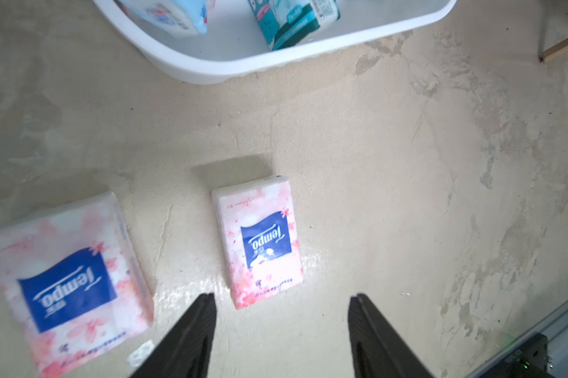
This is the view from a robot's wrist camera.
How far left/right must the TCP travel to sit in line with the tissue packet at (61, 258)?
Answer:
Left by 105mm.
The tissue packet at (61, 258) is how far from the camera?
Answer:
About 112mm.
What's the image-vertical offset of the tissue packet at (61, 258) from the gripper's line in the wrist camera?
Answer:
Up by 2mm.
